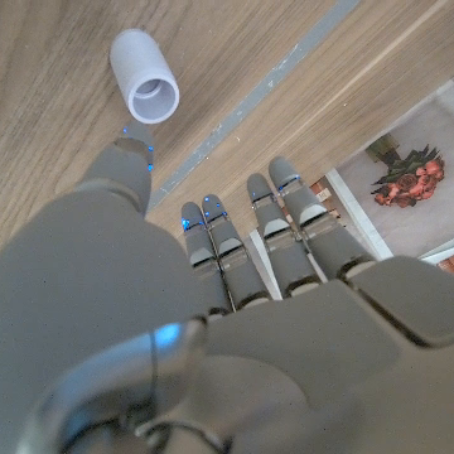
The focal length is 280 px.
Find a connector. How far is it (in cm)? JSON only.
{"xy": [144, 76], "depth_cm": 15.9}
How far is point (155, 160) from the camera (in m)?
0.279
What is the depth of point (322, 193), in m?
0.486
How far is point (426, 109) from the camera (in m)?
0.413
